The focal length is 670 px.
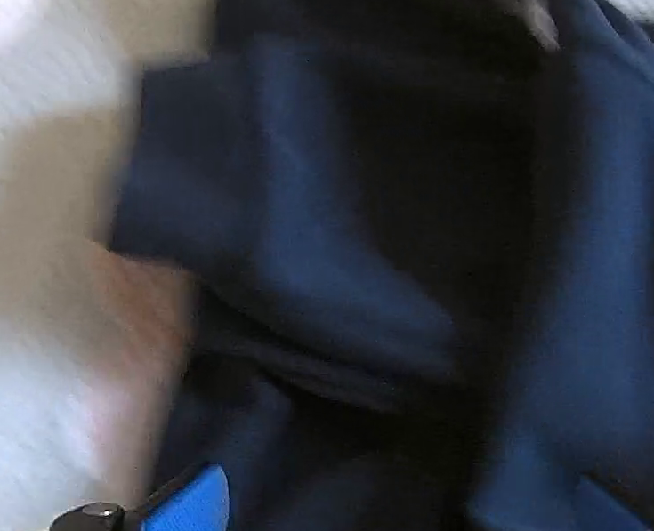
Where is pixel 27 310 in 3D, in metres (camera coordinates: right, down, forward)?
(-0.120, 0.016, 0.247)

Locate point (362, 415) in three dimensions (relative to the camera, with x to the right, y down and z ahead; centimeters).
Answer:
(1.2, 5.2, 22.7)

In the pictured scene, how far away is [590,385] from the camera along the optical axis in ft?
0.707

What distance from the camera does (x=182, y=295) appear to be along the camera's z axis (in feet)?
0.820

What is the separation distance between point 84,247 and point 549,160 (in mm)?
182

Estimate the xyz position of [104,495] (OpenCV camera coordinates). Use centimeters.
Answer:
(-8.4, 8.3, 22.7)

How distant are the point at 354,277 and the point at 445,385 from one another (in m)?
0.048

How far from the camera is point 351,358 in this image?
22.2 cm

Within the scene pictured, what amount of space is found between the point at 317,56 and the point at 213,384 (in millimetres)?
129

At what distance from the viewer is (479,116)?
24.4 centimetres

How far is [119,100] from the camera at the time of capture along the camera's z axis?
0.271 metres

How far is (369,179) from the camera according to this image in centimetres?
24.2

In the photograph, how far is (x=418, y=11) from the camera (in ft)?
0.828

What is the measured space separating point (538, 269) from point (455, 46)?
96 millimetres

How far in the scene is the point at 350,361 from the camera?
22.2 centimetres

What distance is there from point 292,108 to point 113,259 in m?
0.090

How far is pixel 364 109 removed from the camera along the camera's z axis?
247mm

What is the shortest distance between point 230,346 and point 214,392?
20 millimetres
